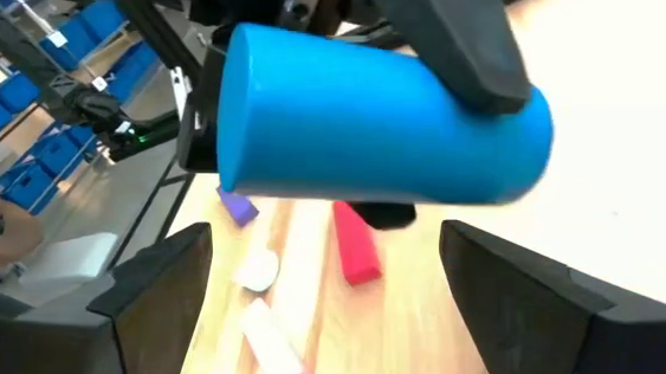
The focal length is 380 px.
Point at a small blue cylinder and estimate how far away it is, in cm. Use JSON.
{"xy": [347, 127], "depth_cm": 5.9}
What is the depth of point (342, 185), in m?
0.063
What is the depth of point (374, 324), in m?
0.251
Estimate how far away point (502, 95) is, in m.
0.060
